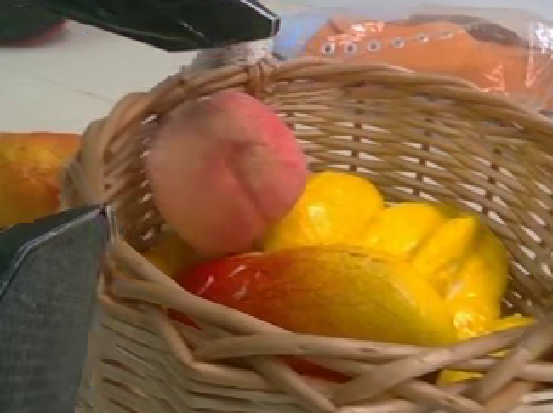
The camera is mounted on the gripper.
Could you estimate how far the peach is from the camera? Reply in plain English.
The peach is at a depth of 10.1 in.
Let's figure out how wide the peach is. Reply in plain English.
The width of the peach is 2.4 in.
